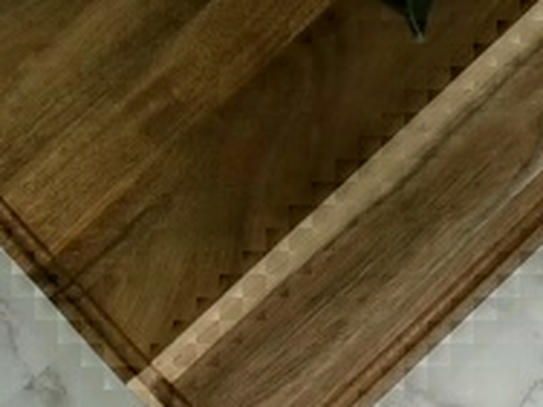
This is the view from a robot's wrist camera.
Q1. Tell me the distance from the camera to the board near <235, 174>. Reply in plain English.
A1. Depth: 45.2 centimeters.

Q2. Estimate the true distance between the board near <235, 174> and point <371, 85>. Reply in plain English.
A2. That's roughly 8.2 centimeters.

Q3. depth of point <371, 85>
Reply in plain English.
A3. Maybe 44.5 centimeters.

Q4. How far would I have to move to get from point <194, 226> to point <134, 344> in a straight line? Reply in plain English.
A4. It comes to 6.5 centimeters.

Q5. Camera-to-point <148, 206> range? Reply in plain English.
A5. The camera is 45.8 centimeters from point <148, 206>.

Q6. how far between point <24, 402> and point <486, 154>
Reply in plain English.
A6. Best guess: 26.3 centimeters.

